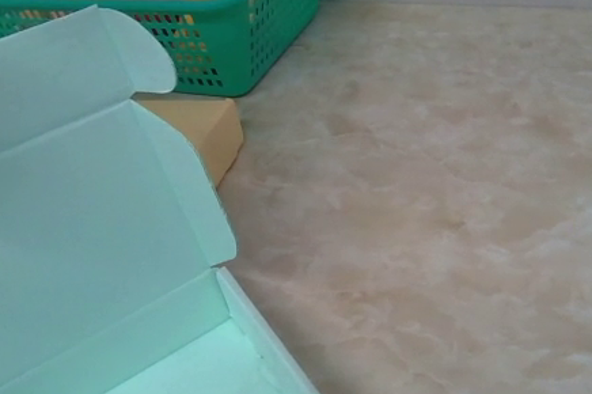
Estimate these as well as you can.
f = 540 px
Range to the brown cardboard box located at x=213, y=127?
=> The depth is 398 millimetres.
